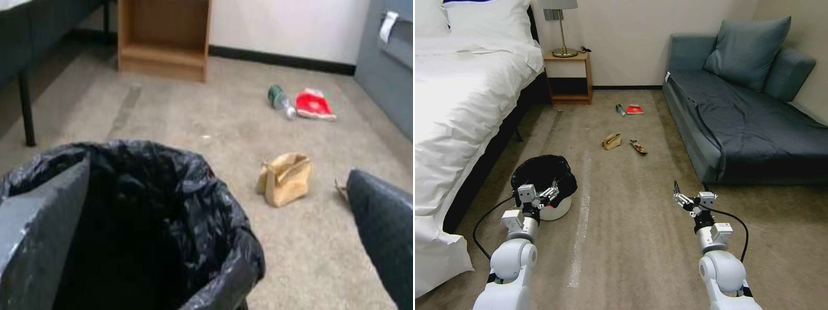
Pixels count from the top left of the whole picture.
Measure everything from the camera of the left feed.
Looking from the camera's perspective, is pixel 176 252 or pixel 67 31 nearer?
pixel 176 252

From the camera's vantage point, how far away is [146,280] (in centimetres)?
44.6

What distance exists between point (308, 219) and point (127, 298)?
0.55m

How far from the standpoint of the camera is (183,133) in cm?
113.0

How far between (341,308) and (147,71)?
1.15 m

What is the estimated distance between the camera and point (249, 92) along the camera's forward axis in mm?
1513

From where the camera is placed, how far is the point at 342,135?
1291mm

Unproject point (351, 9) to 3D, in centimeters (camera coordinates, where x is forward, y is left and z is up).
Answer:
(182.0, -74.9, 56.0)

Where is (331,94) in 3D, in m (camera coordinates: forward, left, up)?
(1.632, -0.586, 0.211)

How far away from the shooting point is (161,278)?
437mm

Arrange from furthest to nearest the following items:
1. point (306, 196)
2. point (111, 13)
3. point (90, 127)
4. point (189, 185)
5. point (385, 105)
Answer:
point (111, 13), point (385, 105), point (90, 127), point (306, 196), point (189, 185)

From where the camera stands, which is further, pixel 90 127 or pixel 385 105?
pixel 385 105

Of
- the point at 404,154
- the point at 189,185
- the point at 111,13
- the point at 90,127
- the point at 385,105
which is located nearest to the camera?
the point at 189,185

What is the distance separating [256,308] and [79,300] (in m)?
0.33

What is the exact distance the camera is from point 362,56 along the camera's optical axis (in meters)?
1.80

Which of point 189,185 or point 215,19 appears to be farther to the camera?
point 215,19

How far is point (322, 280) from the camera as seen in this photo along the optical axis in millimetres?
704

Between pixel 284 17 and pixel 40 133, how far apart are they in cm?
131.9

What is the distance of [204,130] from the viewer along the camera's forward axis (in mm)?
1169

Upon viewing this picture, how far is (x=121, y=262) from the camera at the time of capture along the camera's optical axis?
0.44 meters

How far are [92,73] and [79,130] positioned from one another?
1.488 feet

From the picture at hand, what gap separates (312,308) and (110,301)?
15.47 inches

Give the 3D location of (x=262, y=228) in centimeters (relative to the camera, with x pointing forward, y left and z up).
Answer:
(81.2, -13.4, -13.2)
